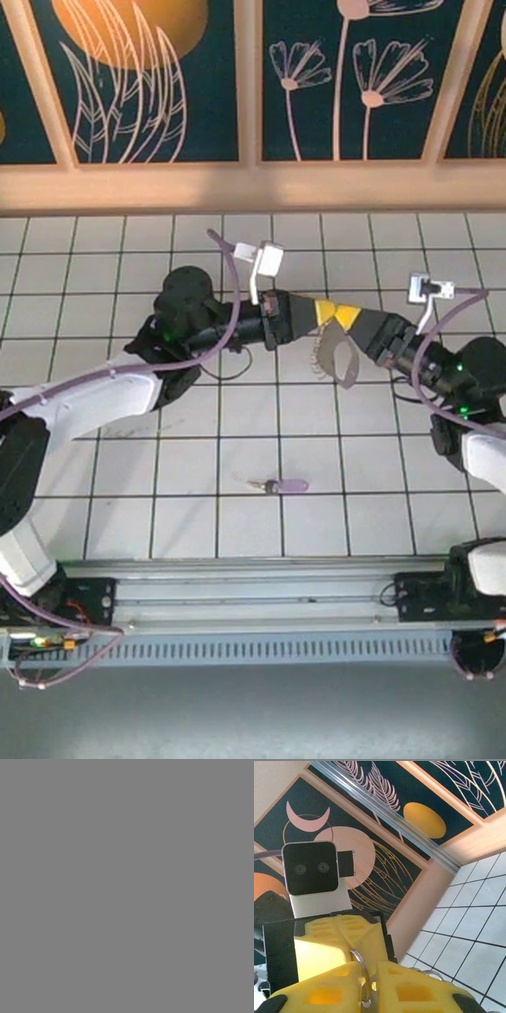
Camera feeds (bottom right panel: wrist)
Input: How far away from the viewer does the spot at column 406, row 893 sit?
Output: 0.876 metres
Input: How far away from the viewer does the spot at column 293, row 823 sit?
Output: 0.807 metres
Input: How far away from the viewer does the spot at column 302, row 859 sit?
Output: 0.169 metres
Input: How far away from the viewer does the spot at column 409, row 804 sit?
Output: 0.779 metres
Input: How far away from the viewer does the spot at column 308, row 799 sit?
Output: 0.829 metres
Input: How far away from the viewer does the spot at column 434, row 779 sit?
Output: 0.626 metres
